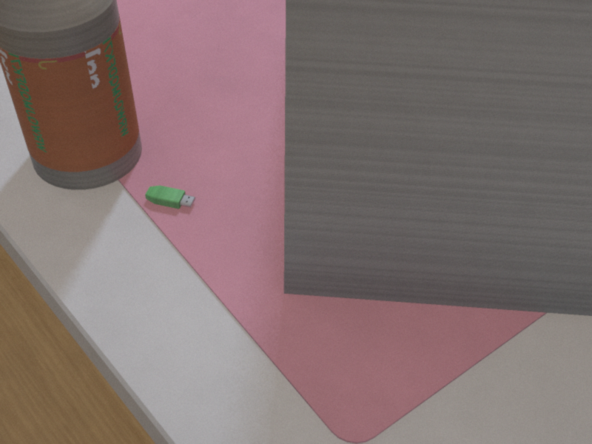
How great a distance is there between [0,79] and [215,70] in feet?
0.50

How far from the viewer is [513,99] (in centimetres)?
30.8

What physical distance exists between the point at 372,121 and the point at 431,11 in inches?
2.21

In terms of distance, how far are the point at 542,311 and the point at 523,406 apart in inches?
2.34

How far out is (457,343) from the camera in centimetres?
39.1

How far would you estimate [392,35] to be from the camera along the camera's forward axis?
0.29 m

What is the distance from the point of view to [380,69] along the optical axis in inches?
11.90

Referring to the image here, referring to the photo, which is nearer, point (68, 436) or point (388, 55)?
point (388, 55)

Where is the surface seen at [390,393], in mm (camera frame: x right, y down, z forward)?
(46, 83, 371)

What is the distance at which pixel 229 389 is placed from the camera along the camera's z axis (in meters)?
0.37

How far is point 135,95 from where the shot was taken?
530 millimetres

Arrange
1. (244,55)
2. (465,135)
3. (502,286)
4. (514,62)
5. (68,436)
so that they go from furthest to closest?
(68,436), (244,55), (502,286), (465,135), (514,62)

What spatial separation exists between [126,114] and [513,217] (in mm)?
232

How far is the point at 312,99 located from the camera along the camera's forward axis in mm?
316

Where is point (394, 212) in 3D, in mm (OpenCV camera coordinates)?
(46, -5, 360)

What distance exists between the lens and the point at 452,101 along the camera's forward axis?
0.31 metres

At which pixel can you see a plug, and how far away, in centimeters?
(169, 197), 45.2 centimeters

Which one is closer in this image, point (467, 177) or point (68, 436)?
point (467, 177)
